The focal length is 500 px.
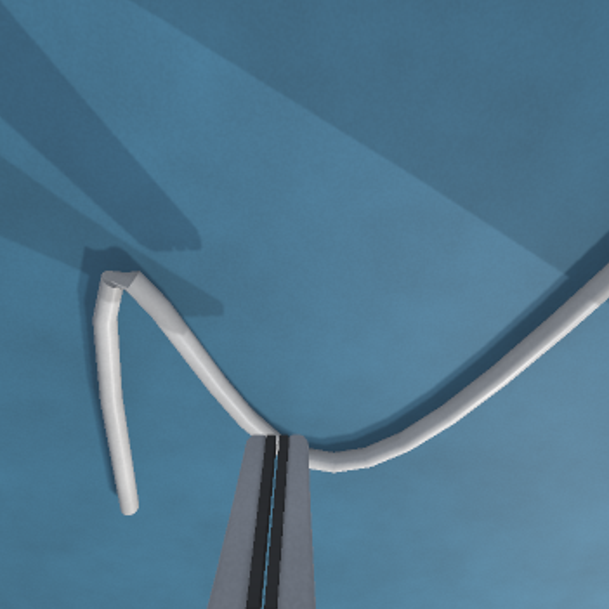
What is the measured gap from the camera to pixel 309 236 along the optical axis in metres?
0.13

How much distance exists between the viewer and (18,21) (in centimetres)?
9.8

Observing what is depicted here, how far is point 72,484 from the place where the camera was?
188mm

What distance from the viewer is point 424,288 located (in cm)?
13.6

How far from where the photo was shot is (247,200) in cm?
12.1

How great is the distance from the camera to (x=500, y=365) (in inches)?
5.82

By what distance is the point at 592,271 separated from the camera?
13.3 cm

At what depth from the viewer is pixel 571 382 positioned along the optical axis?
15.7 centimetres
